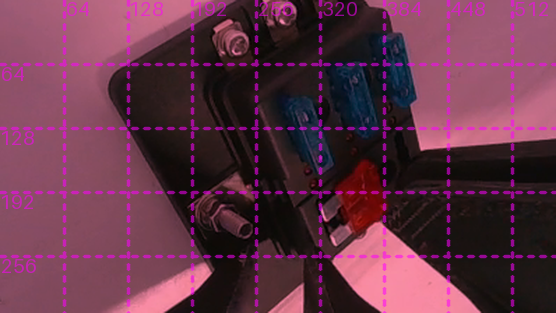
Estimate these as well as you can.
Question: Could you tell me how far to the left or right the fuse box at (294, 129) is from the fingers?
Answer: 1.0 cm right

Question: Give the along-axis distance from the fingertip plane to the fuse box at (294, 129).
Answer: 0.7 cm

